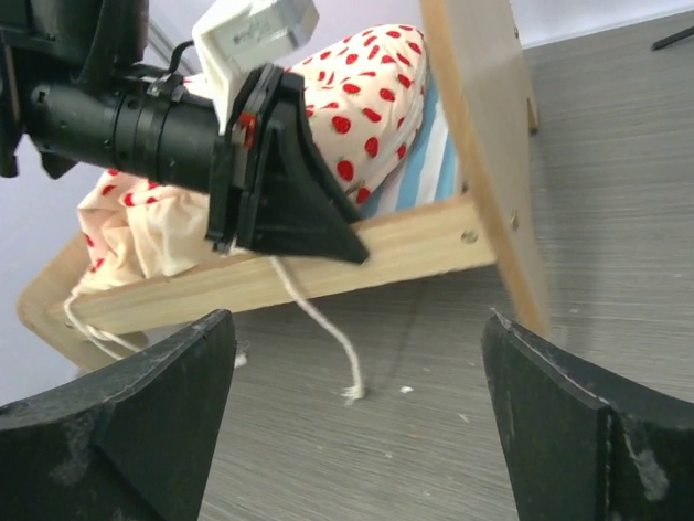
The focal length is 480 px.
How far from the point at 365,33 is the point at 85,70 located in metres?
0.302

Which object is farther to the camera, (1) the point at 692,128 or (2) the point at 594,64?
(2) the point at 594,64

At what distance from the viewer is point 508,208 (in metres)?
0.284

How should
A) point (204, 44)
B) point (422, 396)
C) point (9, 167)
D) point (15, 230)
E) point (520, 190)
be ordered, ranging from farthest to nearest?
1. point (15, 230)
2. point (422, 396)
3. point (520, 190)
4. point (9, 167)
5. point (204, 44)

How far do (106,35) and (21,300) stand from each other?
361mm

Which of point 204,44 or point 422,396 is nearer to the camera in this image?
point 204,44

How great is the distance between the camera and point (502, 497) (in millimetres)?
362

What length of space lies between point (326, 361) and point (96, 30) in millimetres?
379

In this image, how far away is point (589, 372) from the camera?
94 millimetres

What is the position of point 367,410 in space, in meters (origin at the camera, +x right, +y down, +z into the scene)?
(0.021, 0.147, 0.466)

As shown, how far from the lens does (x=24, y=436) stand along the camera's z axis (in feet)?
0.192

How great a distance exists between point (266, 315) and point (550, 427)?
54.8 centimetres

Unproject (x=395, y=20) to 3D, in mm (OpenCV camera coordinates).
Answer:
(77, -374, 743)

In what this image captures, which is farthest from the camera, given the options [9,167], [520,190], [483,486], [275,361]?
[275,361]

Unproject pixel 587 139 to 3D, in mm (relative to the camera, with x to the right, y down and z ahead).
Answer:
(266, -133, 514)

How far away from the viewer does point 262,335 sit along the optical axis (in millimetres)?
602

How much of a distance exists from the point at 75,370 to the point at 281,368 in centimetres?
50.4

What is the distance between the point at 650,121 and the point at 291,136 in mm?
423

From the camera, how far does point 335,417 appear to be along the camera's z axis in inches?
18.86

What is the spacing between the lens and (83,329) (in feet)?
1.576

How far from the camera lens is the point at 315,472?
0.457 meters

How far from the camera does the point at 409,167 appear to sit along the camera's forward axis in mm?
401
